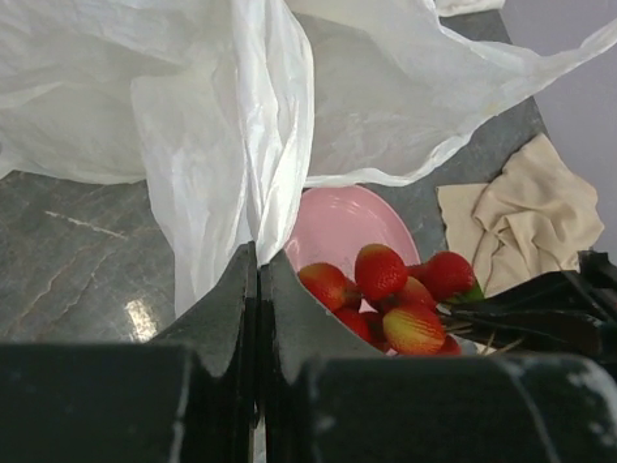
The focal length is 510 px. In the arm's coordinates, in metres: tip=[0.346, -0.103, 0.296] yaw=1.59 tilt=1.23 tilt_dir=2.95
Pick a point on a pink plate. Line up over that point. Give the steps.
Pink plate: pixel (341, 219)
Where the gripper would land: (78, 310)
Error right in the image ≈ 0.254 m
Error up in the image ≈ 0.099 m
Image right, in the arm's axes = (cos(yaw), sin(yaw)) = (cos(1.59), sin(1.59)) = (-0.019, 1.000)
Image up, in the arm's axes = (-sin(yaw), cos(yaw)) = (-1.000, -0.019)
Move = error right * image right + error up * image up = 0.254 * (-0.019, 1.000) + 0.099 * (-1.000, -0.019) = (-0.104, 0.252) m
New position = tip + move = (0.346, -0.103) + (-0.104, 0.252) = (0.242, 0.149) m
Distance to move = sqrt((-0.104)^2 + 0.252^2) = 0.273 m
Lined up before moving (within 0.02 m)? 0.273 >= 0.02, so no
